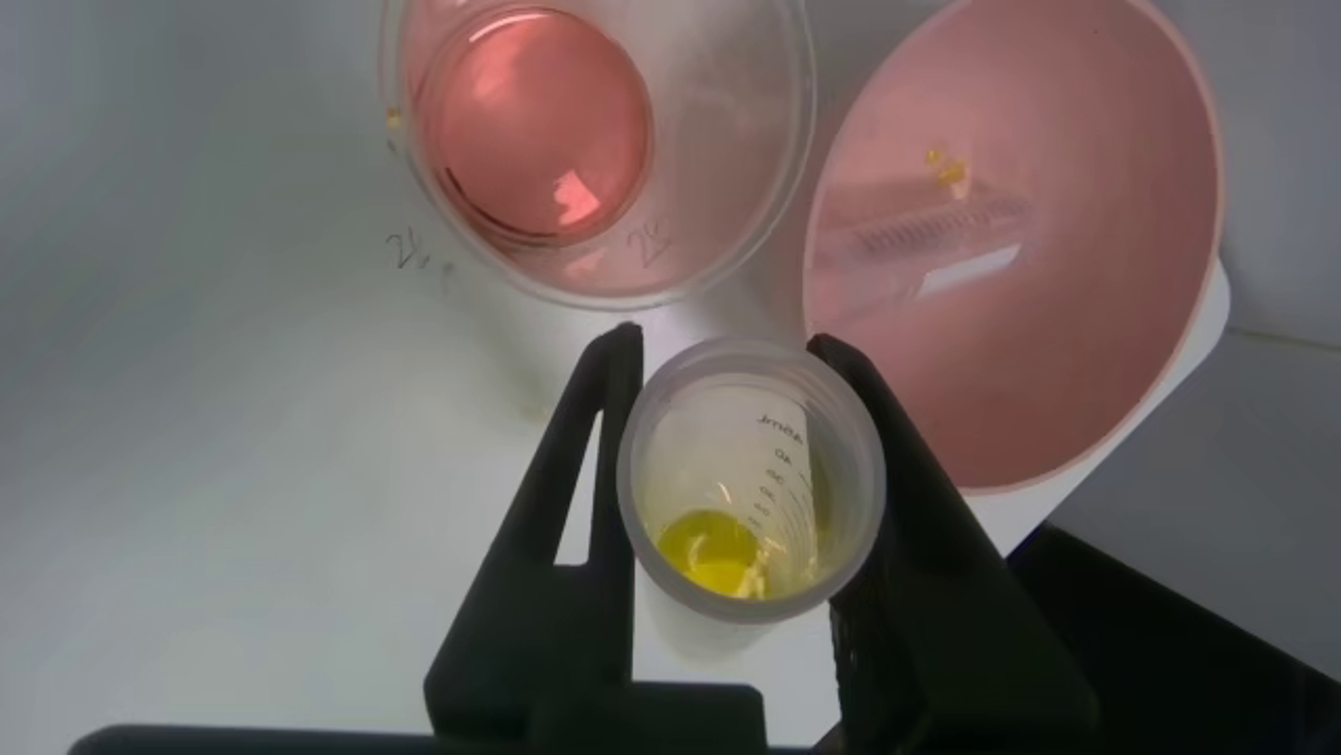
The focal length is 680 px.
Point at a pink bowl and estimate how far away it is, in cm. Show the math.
Position in the image: (1044, 87)
Edges: (886, 64), (1168, 366)
Span in pixels = √((1168 − 886)² + (366 − 64)²) = 413 px
True span ≈ 13.7 cm
Depth = focal length × true span ÷ span in pixels = 680 × 13.7 ÷ 413 = 22.6 cm
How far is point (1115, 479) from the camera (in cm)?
57.9
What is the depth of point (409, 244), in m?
0.21
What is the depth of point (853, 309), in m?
0.26
